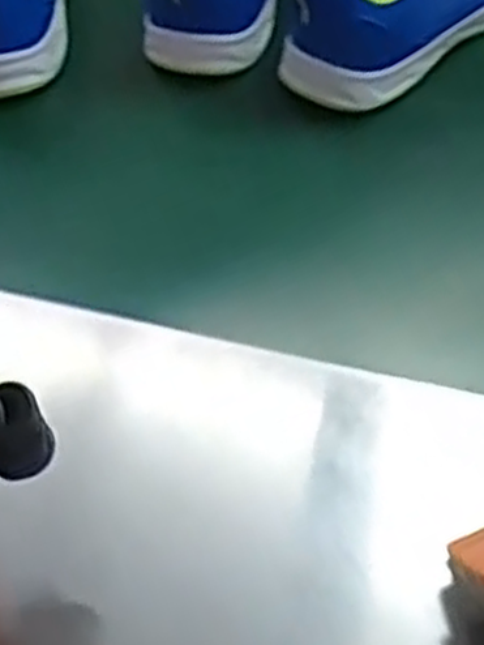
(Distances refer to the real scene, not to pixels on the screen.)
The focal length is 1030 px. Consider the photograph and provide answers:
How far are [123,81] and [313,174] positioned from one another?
0.135m

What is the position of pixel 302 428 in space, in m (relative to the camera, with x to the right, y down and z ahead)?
(0.090, 0.156, 1.532)

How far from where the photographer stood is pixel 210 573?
5.071 ft

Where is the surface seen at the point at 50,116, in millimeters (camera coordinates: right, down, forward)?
(-120, -129, 644)

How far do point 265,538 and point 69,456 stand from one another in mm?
312

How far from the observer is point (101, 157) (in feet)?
2.169

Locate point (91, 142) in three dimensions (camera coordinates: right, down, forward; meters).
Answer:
(-0.096, -0.115, 0.655)

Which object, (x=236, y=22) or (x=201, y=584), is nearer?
(x=236, y=22)

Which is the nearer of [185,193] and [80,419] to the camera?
[185,193]

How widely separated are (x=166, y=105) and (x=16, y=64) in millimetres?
92

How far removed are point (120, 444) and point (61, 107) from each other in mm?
947

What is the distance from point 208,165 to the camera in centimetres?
63.4

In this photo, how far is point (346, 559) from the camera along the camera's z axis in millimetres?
1525

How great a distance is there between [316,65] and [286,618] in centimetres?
112.1

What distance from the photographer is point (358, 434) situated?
1.526m

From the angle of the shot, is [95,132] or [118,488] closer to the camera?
[95,132]

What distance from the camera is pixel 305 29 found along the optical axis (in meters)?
0.555

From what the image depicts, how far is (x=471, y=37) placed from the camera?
60.7cm

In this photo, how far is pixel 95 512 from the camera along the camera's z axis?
152.8cm

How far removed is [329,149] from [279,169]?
0.110 ft

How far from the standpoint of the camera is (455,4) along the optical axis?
0.576 metres
